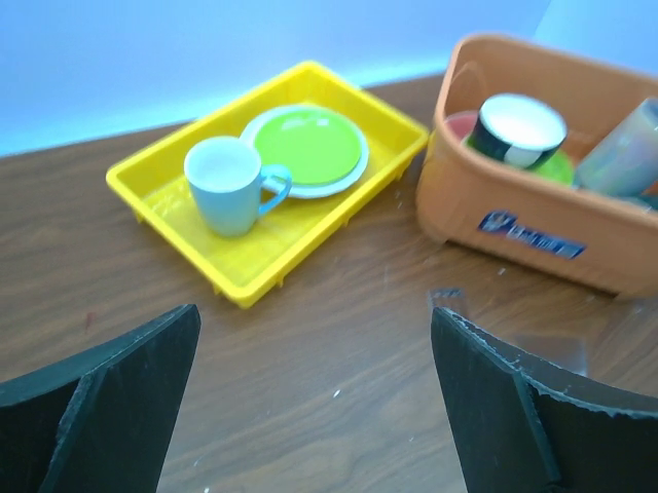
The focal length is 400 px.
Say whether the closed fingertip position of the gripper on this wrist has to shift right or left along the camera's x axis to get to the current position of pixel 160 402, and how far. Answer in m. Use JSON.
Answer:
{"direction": "left", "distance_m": 0.042}

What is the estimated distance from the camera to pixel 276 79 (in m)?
0.607

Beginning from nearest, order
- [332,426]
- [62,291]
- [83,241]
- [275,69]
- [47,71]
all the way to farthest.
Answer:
[332,426] < [62,291] < [83,241] < [47,71] < [275,69]

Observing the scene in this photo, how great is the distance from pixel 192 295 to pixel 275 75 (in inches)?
16.03

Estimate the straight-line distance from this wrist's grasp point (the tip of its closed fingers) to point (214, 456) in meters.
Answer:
0.307

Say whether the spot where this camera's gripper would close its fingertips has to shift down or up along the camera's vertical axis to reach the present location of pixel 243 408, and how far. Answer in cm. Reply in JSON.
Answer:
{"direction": "down", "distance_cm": 13.6}

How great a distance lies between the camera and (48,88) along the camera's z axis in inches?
21.13

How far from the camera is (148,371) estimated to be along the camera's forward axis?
10.8cm

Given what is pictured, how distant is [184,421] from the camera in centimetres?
39.1

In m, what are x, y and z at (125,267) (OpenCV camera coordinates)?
(-0.251, 0.021, 0.476)

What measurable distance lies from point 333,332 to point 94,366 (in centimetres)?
38.2

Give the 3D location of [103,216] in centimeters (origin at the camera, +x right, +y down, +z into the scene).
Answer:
(-29.9, -4.3, 51.2)

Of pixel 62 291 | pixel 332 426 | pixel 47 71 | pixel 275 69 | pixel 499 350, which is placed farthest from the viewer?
pixel 275 69

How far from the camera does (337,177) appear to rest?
534 millimetres

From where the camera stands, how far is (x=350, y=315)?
0.473m

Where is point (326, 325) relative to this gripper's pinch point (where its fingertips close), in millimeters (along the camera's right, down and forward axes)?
(-2, 63, 315)

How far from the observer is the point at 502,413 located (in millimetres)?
87

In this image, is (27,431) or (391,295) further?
(391,295)

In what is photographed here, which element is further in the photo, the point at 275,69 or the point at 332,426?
the point at 275,69

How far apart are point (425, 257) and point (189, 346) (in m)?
0.427

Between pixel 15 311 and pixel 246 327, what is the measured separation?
0.819 ft

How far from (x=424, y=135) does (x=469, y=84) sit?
105 mm

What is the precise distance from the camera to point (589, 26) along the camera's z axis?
29.57 inches

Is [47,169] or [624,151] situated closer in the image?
[624,151]

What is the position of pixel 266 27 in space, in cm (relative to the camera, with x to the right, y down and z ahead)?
(-10.4, -33.5, 59.8)

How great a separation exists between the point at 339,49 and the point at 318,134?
0.674 feet

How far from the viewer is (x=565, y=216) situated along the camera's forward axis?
16.32 inches
